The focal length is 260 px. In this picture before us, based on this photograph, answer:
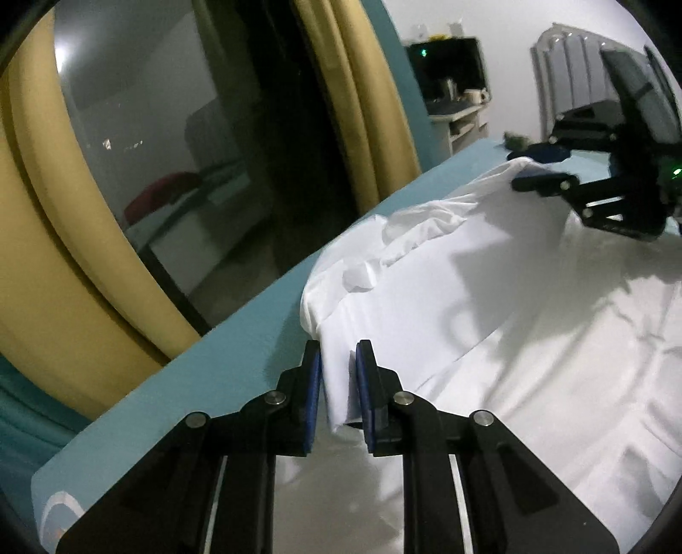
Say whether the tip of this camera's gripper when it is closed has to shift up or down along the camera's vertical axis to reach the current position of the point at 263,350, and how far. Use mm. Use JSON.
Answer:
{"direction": "down", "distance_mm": 28}

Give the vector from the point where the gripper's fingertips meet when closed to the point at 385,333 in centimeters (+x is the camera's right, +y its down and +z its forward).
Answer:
(3.3, 0.0, 3.4)

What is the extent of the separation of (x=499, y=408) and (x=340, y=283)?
0.14 meters

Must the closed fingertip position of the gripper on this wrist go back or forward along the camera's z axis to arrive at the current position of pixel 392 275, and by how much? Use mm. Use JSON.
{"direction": "forward", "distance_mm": 63}

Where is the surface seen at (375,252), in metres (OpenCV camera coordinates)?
(0.031, -0.022, 0.200)

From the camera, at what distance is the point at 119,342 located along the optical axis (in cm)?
25.2

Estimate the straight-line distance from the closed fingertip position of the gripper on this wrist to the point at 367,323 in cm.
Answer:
4.1

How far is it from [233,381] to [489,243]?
248mm

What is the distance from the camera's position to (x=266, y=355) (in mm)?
217

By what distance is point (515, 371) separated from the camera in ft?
0.47

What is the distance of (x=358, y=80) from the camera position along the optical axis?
553mm

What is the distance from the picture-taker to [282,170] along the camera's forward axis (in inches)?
35.27

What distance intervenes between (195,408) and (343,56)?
791mm

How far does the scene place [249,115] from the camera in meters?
0.75

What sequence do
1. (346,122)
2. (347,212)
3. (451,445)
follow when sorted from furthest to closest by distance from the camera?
(347,212)
(346,122)
(451,445)

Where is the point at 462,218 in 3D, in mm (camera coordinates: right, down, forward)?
(107, -52, 199)

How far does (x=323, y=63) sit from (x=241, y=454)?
806 millimetres

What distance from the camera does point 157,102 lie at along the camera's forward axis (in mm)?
488

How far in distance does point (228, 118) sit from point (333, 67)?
1.308ft

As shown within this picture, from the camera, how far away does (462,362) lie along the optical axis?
155 mm

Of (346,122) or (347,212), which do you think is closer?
(346,122)

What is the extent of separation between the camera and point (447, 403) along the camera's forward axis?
13.7 cm

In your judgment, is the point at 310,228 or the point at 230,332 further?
the point at 310,228

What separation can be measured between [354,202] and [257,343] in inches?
29.29

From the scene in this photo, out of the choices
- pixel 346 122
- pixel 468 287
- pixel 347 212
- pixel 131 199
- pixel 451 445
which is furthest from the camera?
pixel 347 212

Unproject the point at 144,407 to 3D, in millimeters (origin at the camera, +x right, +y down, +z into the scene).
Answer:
(-201, 134, 197)

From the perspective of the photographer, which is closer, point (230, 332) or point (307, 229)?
point (230, 332)
